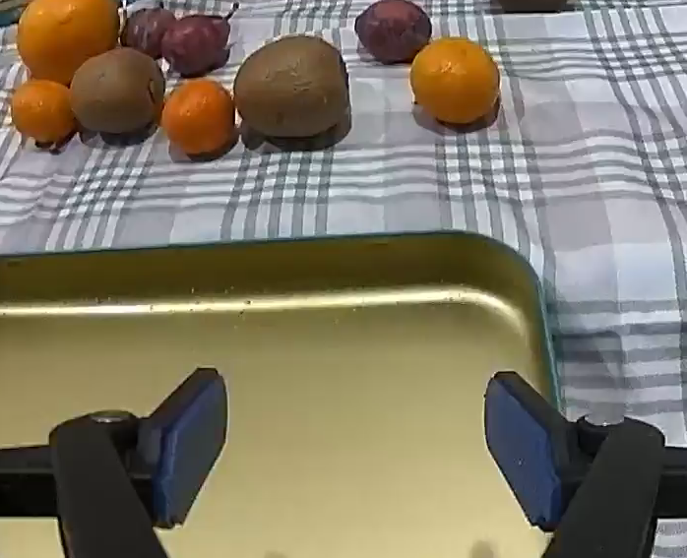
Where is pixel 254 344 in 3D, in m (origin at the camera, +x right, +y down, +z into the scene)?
(-0.038, 0.028, 0.312)

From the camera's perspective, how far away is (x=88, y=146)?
407 millimetres

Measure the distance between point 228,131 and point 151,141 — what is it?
5.4 cm

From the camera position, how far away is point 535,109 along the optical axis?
0.362 meters

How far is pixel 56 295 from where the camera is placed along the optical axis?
1.131 feet

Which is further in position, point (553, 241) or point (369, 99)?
point (369, 99)

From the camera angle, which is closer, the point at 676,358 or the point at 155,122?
the point at 676,358

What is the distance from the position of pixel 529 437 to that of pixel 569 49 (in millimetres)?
345

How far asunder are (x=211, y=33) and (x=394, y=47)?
0.117m

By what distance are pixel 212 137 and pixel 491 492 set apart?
22.6 centimetres

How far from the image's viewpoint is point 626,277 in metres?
0.287

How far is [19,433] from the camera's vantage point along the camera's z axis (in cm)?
29.8

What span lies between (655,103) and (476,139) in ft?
0.325

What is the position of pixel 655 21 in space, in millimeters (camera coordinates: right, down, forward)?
(189, -152, 397)

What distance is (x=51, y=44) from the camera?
42.8 cm

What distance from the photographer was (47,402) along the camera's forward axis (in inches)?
12.13

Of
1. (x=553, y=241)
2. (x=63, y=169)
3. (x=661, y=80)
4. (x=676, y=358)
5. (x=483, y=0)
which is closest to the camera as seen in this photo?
(x=676, y=358)

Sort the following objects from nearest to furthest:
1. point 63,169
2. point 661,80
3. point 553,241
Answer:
point 553,241 < point 661,80 < point 63,169

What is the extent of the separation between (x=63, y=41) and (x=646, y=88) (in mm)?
351

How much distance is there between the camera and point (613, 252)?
292mm

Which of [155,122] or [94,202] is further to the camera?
[155,122]

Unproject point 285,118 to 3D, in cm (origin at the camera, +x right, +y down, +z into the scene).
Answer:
(-2.9, -7.9, 35.7)

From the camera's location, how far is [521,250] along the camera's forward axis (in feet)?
0.995
